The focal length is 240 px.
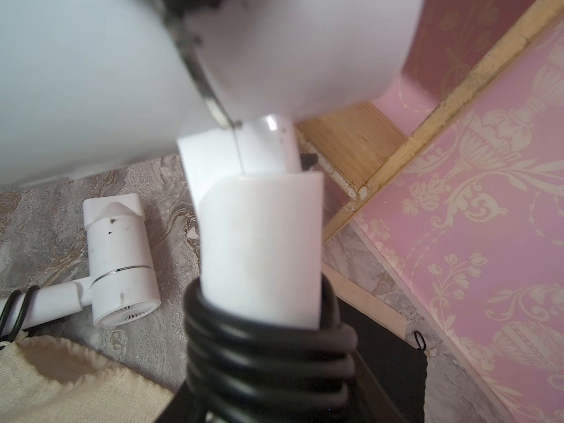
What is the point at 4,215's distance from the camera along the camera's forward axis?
11.85 inches

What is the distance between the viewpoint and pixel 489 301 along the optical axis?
426 millimetres

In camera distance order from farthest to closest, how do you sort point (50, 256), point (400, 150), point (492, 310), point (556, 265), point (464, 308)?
1. point (464, 308)
2. point (492, 310)
3. point (556, 265)
4. point (50, 256)
5. point (400, 150)

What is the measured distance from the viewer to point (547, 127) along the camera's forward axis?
313 mm

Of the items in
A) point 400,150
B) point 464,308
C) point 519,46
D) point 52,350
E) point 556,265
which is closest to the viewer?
point 519,46

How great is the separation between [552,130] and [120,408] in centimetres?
60.1

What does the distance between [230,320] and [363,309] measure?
428 millimetres

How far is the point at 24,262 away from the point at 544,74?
0.680 meters

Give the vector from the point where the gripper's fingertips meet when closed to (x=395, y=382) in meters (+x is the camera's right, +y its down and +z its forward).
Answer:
(0.175, 0.194, 0.275)

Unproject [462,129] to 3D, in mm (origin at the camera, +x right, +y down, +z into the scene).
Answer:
(281, -119, 375)

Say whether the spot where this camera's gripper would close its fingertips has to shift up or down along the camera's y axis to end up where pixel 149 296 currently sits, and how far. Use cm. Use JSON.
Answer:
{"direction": "down", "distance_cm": 4.2}

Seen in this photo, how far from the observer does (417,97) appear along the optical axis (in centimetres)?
40.6

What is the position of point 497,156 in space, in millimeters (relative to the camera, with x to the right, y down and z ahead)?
(317, -76, 356)

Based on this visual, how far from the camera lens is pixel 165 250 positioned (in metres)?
0.358

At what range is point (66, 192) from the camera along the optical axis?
1.130 ft

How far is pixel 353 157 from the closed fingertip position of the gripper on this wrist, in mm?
238

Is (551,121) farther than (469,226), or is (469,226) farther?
(469,226)

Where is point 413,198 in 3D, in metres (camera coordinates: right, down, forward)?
(0.252, -0.024, 0.462)

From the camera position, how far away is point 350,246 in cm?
51.1

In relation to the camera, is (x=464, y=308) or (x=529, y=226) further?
(x=464, y=308)

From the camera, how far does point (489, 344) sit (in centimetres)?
45.0

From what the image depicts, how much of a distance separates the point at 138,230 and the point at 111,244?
3.4cm

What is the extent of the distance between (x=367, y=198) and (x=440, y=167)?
0.250 meters

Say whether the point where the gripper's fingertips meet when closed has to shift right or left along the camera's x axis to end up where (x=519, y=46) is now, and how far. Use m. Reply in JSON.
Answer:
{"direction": "right", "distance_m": 0.143}

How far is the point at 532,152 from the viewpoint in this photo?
0.329m

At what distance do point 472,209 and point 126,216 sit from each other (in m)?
0.523

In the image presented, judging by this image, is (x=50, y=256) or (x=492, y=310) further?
(x=492, y=310)
